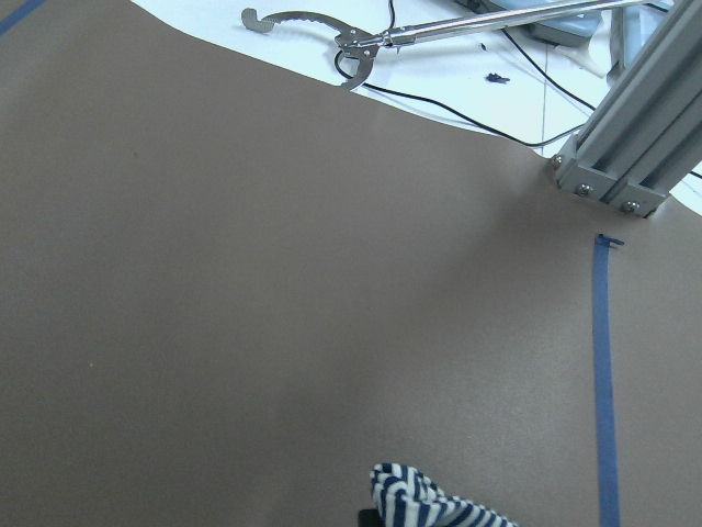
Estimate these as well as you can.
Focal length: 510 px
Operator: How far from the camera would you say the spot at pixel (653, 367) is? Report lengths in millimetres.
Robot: Maybe 277 mm.
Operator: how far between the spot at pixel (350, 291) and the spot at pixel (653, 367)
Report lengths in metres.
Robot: Around 0.170 m, point to point.
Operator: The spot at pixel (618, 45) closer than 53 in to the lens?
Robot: Yes
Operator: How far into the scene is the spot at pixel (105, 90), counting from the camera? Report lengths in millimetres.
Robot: Maybe 308 mm.
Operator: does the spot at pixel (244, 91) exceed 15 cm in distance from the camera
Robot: Yes
